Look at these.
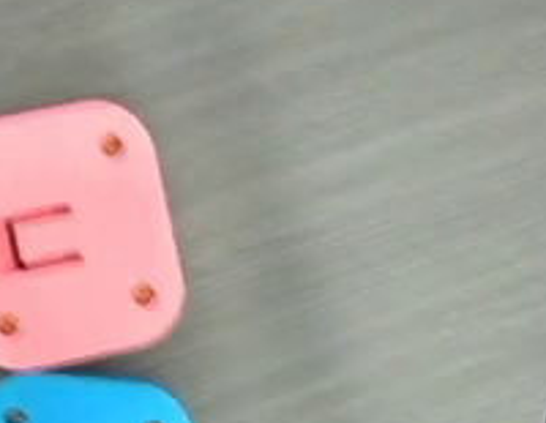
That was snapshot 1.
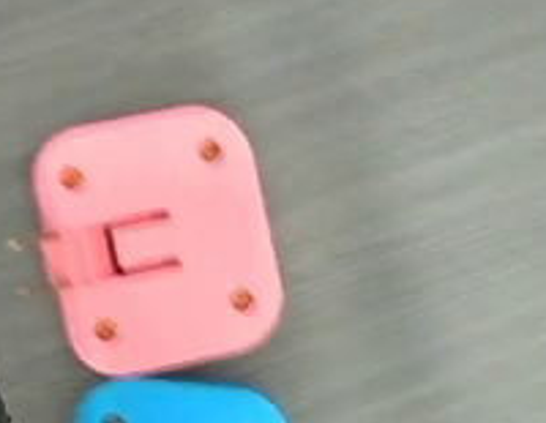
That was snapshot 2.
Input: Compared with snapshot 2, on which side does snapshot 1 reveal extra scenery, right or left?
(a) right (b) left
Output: (a) right
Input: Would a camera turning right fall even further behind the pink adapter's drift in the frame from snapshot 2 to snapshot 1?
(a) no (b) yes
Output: (b) yes
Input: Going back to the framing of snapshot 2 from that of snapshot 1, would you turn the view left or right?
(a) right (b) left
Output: (b) left
